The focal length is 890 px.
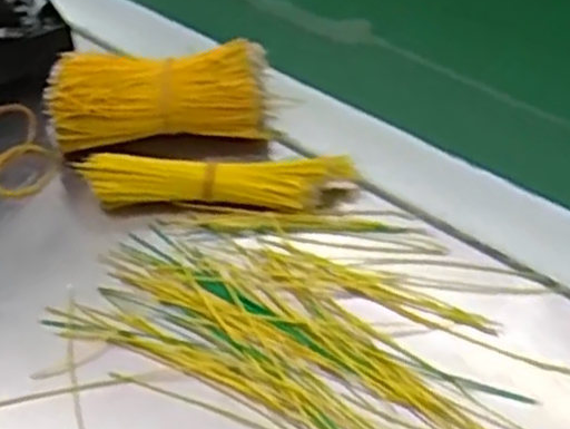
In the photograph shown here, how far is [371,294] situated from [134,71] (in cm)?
15.1

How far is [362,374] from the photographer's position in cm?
33.0

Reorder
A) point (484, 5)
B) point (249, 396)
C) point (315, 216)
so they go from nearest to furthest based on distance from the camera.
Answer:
point (249, 396)
point (315, 216)
point (484, 5)

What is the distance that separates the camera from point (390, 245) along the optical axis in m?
0.375

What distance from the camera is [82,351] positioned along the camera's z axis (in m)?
0.340

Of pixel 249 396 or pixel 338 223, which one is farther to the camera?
pixel 338 223

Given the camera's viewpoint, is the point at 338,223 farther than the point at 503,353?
Yes

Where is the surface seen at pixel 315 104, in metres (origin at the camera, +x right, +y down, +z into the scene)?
(0.014, -0.053, 0.429)

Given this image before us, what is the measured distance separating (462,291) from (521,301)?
22 millimetres

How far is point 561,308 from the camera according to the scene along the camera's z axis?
35.3cm

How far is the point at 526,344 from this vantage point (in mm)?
340

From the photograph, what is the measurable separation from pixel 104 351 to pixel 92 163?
9.5cm

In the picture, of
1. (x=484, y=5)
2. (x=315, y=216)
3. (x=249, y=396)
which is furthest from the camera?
(x=484, y=5)

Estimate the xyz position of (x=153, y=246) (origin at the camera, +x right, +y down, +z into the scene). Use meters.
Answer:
(-0.056, 0.014, 0.378)

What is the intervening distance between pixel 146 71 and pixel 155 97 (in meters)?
0.013

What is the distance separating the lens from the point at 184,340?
340 mm

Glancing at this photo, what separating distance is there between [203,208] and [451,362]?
123mm

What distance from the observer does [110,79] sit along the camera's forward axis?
40.5cm

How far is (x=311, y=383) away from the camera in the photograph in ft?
1.072

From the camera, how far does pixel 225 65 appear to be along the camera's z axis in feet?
1.338

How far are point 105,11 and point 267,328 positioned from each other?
0.993 feet

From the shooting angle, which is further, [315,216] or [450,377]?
[315,216]

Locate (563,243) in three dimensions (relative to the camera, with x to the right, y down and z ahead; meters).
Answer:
(0.116, 0.012, 0.392)
